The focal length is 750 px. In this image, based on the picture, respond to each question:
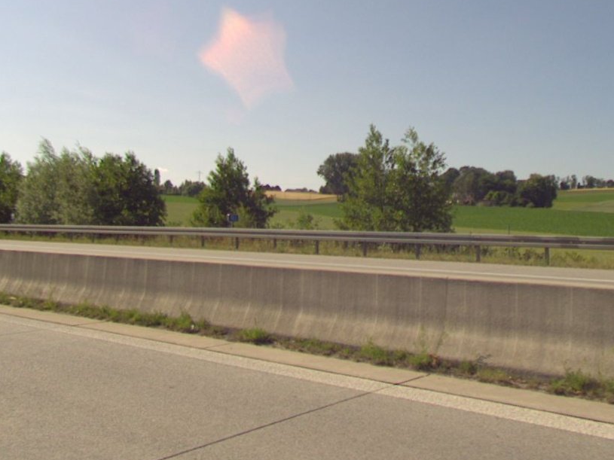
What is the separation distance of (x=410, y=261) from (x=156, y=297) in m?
13.0

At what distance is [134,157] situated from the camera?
40687mm

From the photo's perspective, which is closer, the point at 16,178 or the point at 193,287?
the point at 193,287

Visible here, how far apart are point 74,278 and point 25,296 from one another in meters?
1.12

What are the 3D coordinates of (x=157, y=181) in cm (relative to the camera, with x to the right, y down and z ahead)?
(-813, -255, 4079)

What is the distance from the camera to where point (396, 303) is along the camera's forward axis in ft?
24.4

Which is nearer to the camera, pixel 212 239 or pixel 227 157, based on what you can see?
pixel 212 239

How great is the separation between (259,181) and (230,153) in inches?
92.6

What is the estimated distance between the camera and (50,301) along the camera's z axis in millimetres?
11416

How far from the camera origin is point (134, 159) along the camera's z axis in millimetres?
40463

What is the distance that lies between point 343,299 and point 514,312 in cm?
191

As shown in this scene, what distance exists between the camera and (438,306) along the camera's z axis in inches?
278

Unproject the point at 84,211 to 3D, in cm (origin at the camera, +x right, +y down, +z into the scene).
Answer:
(-1199, -98, 4057)

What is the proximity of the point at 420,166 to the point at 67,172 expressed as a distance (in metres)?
22.8

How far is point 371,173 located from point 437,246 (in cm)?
748

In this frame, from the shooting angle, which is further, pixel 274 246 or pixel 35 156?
pixel 35 156

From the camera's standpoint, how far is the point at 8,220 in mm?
46895

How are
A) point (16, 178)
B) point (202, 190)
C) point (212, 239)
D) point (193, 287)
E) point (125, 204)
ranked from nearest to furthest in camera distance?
1. point (193, 287)
2. point (212, 239)
3. point (202, 190)
4. point (125, 204)
5. point (16, 178)

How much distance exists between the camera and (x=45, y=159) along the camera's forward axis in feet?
144

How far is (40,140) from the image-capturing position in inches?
1725

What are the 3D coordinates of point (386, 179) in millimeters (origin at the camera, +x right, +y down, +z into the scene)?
(3089, -1922, 29278)

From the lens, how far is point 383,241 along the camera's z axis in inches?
898

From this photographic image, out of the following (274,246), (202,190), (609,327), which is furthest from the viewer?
(202,190)
